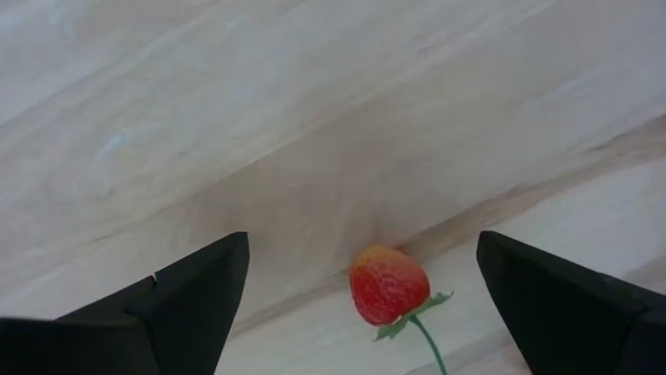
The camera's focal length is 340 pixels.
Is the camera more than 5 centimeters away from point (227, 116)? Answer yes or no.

Yes

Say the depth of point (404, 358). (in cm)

12.3

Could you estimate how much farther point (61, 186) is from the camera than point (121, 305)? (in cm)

4.8

